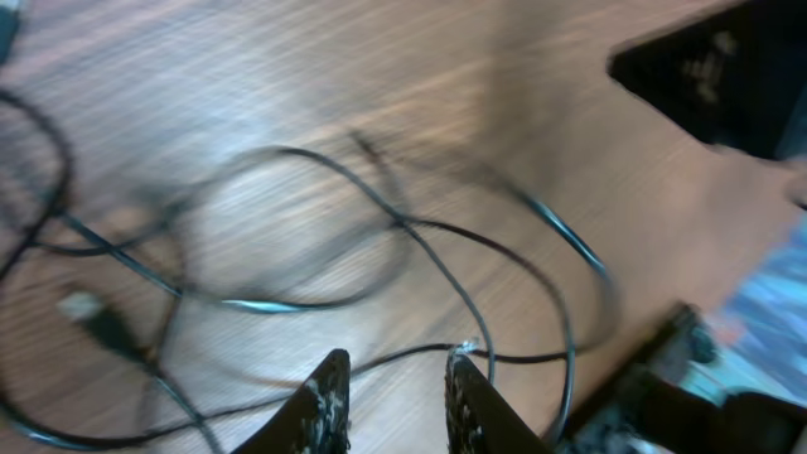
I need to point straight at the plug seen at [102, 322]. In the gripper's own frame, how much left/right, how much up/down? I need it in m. Left 0.172 meters and down 0.078 meters
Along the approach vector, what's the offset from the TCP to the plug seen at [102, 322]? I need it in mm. 113 millimeters
